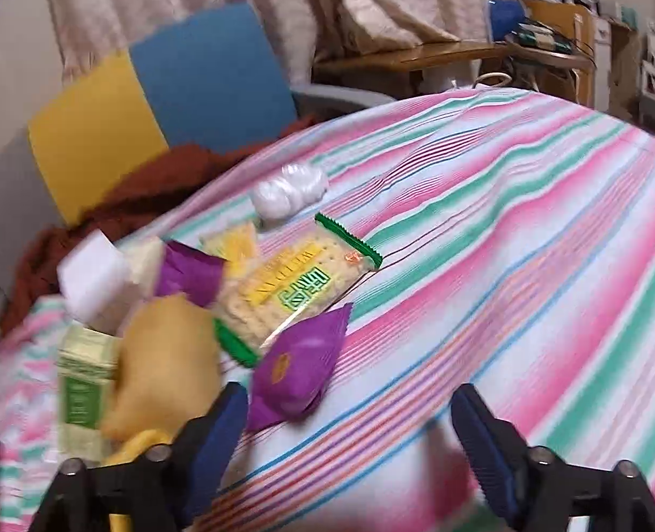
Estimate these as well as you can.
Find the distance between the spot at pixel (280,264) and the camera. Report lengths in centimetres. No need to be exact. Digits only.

21

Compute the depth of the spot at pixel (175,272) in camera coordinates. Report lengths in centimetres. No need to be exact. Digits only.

19

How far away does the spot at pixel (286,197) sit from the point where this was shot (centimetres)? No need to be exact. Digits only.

28

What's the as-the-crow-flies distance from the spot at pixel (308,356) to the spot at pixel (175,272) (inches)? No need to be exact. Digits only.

4

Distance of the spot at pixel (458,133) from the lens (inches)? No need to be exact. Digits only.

14

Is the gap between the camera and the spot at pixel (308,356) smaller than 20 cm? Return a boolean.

True

